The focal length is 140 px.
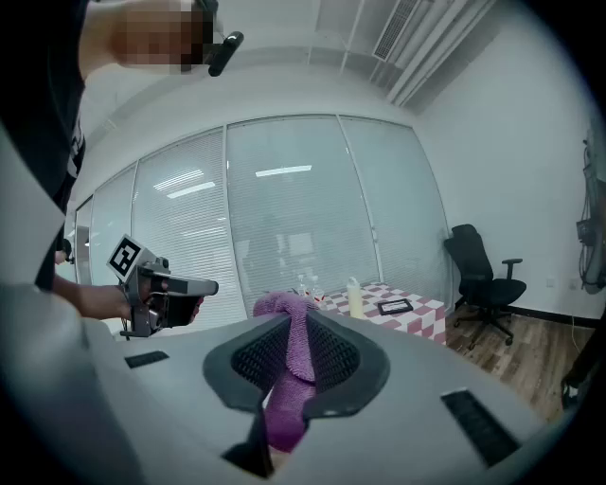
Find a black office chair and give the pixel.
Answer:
(481, 274)

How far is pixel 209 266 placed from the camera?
95.3 cm

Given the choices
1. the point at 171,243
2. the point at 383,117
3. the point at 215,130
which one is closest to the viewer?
the point at 171,243

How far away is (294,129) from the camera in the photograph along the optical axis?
1.13m

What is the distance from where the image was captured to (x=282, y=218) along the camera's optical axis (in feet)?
3.46

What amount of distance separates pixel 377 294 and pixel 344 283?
0.29 m

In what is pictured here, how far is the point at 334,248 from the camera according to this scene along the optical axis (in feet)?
3.53

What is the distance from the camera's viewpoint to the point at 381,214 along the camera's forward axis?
1.13 m

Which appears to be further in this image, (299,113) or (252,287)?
(299,113)

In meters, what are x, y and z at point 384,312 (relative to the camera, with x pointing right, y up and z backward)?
(0.391, -0.340, -0.570)

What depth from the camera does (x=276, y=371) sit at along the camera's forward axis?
0.276ft

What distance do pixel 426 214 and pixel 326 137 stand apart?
1268mm

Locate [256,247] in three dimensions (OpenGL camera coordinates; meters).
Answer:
(-0.329, -0.060, -1.016)

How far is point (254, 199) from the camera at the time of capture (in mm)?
1042

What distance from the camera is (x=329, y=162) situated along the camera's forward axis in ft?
3.70

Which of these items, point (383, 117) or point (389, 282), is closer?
point (389, 282)

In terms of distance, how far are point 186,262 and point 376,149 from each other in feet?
6.56

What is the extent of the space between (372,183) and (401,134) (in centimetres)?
93.4
